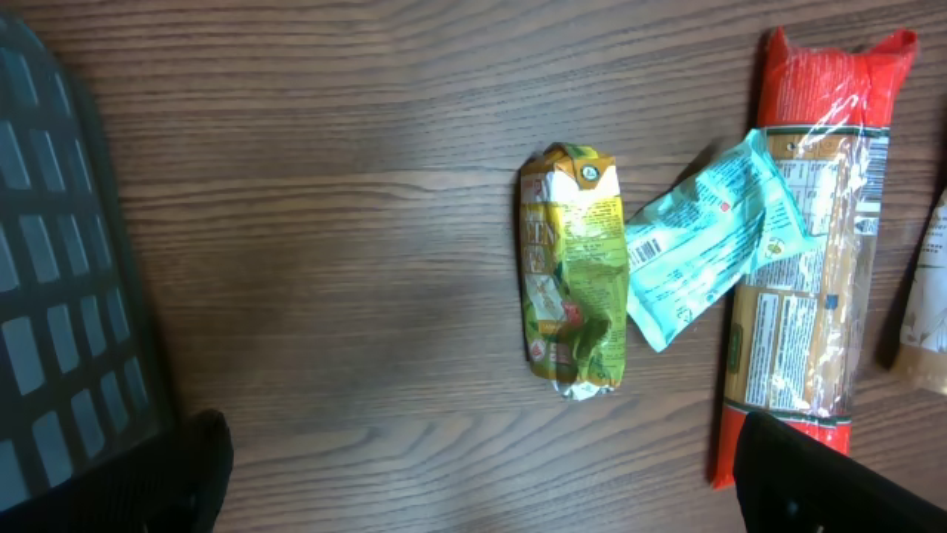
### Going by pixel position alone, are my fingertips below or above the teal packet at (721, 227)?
below

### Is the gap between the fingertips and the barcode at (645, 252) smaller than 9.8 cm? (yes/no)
no

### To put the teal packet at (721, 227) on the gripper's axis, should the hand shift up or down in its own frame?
down

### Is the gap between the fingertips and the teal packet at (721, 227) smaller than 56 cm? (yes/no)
yes

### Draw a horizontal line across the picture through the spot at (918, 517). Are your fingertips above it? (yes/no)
yes

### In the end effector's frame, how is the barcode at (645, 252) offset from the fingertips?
right: 10.5 cm, down: 5.0 cm, forward: 20.2 cm

